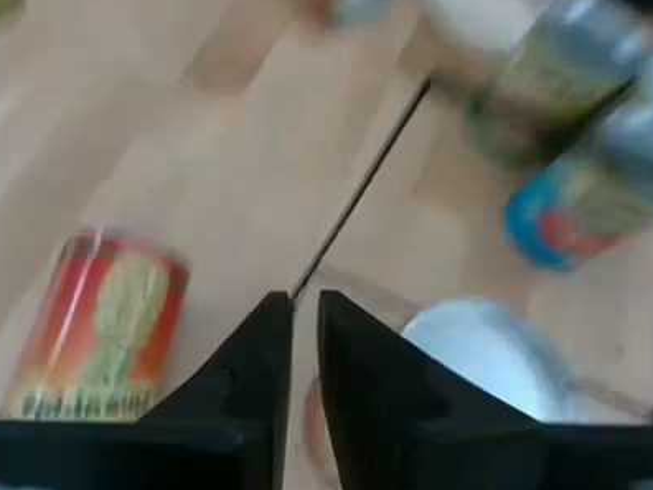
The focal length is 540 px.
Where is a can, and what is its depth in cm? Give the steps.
Pixel: (101, 339)
Opposite edges: (40, 315), (163, 363)
Apparent size = √((163 − 40)² + (363 − 315)²) = 132 px
Physical size ≈ 6.1 cm
Depth = focal length × physical size / apparent size = 540 × 6.1 / 132 = 25.0 cm
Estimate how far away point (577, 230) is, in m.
0.32
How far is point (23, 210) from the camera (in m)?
0.32
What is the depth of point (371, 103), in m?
0.41
